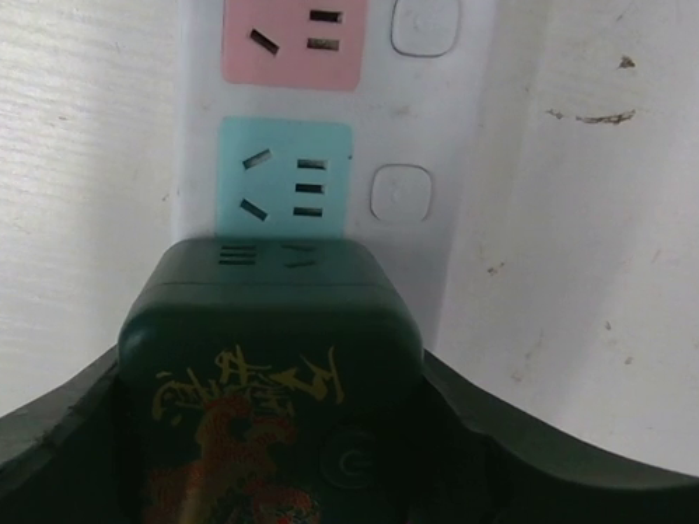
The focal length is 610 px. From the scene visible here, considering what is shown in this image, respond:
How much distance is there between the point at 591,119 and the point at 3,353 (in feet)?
0.661

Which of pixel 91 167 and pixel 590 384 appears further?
pixel 590 384

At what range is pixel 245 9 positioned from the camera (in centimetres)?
14.1

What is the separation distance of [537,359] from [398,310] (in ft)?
0.383

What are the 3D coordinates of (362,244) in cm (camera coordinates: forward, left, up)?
(16.3, -0.3, 0.5)

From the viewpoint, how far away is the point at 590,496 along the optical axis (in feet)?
0.178

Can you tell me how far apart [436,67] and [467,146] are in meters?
0.022

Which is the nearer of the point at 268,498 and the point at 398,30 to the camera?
the point at 268,498

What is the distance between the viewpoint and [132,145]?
0.574 ft

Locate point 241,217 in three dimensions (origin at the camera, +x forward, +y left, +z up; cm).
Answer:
(15.5, 2.8, 1.1)

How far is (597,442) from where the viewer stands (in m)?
0.227

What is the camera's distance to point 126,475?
0.108m

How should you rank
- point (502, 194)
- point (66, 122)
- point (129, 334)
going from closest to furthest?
1. point (129, 334)
2. point (66, 122)
3. point (502, 194)

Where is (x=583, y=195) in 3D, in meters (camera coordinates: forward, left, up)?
(0.196, -0.071, 0.020)

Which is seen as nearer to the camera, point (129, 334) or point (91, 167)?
point (129, 334)

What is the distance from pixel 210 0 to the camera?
140 millimetres

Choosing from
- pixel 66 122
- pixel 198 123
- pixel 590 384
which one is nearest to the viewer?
pixel 198 123

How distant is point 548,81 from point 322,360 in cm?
12.0

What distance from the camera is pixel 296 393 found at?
0.108m

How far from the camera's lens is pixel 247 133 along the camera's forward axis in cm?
14.9

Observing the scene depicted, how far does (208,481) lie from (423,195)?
91 mm

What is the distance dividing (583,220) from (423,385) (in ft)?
0.363

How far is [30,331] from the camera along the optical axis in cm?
19.0
